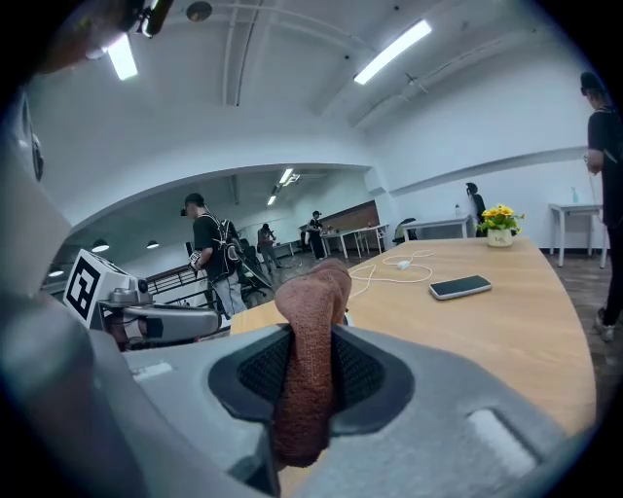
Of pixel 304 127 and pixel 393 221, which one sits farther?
pixel 393 221

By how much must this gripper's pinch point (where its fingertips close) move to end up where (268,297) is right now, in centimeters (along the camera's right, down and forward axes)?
(-82.6, 81.4, 250.1)

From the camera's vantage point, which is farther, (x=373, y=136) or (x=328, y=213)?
(x=328, y=213)

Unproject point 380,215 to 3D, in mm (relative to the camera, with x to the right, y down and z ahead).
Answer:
(1648, -866, 3382)

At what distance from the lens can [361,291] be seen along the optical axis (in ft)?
1.50

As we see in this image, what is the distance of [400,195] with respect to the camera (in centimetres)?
290.3

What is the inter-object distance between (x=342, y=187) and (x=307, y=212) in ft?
6.01

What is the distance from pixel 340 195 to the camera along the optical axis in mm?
4524

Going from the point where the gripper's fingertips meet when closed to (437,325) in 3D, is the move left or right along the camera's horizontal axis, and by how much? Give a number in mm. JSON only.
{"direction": "right", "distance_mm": 250}

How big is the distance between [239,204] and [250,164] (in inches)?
143.70

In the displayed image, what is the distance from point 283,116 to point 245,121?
0.69 meters

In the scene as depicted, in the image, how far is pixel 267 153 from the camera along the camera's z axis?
1951 millimetres

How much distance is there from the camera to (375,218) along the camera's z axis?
3.62 meters

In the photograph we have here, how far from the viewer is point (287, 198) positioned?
5443 millimetres

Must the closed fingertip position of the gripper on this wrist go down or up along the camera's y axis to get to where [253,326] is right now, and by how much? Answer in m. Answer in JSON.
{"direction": "down", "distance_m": 0.175}

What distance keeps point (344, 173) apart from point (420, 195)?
232.3 centimetres

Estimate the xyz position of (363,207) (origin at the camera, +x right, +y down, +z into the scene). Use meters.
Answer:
(1.397, -1.189, 3.861)

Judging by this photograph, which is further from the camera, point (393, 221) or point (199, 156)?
point (393, 221)

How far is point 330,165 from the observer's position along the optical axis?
2568mm

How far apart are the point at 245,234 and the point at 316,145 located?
397.9 centimetres

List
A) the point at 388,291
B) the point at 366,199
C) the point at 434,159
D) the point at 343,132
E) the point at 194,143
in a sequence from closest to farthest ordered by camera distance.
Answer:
the point at 388,291 → the point at 194,143 → the point at 434,159 → the point at 343,132 → the point at 366,199

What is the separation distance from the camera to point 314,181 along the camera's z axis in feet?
17.57

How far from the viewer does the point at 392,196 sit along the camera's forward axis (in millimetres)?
3071

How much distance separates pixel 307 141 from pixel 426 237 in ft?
9.77

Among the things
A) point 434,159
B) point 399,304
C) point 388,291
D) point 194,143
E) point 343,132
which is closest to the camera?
point 399,304

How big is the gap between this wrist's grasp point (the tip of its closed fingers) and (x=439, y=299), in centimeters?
36.3

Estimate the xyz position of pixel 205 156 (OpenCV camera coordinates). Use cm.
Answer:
(-147.2, -130.3, 155.4)
